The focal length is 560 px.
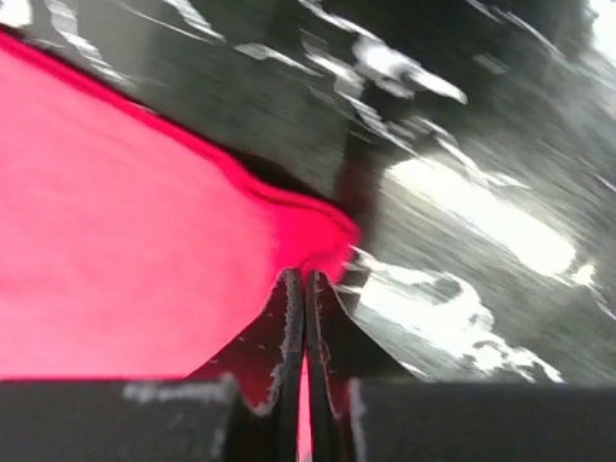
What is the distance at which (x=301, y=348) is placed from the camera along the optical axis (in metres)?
0.098

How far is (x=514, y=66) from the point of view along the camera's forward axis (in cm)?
13.8

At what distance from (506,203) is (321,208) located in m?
0.057

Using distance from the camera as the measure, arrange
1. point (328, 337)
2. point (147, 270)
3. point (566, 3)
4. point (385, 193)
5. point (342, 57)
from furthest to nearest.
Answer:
point (147, 270) → point (385, 193) → point (342, 57) → point (566, 3) → point (328, 337)

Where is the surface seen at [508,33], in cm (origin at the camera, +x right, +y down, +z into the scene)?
(4.9, -4.8, 13.4)

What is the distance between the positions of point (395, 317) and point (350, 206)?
0.157 ft

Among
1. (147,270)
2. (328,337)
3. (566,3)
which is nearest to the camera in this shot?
(328,337)

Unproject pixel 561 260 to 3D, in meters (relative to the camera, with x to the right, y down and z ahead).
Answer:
(0.076, 0.009, 0.166)

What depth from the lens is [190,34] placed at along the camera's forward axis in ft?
0.524

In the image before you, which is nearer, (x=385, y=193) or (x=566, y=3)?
(x=566, y=3)

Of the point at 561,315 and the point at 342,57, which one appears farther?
the point at 561,315

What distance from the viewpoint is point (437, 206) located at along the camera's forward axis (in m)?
0.168

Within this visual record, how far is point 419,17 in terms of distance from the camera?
0.138m

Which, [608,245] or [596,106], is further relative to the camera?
[608,245]

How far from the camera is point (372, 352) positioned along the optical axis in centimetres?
9.3

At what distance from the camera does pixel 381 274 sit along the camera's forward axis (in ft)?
0.623

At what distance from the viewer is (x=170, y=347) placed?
250mm

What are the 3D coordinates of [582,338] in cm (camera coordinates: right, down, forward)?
(8.9, 3.5, 18.0)

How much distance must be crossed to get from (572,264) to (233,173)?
10.9 cm

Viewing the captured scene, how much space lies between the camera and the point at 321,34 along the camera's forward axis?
0.148m

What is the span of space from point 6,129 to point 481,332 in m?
0.186

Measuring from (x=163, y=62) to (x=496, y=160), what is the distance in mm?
102

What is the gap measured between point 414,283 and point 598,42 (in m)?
0.092
